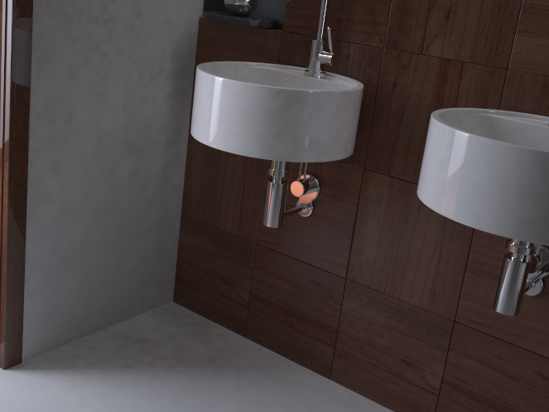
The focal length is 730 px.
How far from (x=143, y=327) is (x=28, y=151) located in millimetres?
735

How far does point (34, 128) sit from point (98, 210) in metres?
0.35

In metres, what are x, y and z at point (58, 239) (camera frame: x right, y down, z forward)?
(-0.60, 0.09, 2.00)

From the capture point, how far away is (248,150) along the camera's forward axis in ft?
5.48

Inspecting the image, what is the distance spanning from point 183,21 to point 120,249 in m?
0.71

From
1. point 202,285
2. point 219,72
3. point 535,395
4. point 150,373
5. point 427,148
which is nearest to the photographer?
point 427,148

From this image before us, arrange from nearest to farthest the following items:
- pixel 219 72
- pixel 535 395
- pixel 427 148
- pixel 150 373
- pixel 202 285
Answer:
pixel 427 148, pixel 535 395, pixel 219 72, pixel 150 373, pixel 202 285

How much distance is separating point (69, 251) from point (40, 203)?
20 centimetres

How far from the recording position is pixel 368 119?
1930 mm

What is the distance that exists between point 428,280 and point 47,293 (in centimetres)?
103

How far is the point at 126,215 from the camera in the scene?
2.19 m

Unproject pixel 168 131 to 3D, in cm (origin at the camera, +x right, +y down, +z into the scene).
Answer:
(-33, -23, 224)

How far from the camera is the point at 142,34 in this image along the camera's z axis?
6.66ft

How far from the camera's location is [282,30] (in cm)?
207

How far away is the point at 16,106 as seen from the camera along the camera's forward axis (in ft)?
5.77

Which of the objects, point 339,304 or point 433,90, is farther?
point 339,304

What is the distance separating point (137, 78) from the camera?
206 centimetres

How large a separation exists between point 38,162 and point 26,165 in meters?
0.04

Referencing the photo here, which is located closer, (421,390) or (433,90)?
(433,90)

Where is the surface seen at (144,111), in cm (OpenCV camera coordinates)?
(-38, -28, 213)

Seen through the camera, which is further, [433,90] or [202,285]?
[202,285]

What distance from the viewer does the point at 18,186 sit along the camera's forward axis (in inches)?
72.2

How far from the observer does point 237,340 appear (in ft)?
7.56
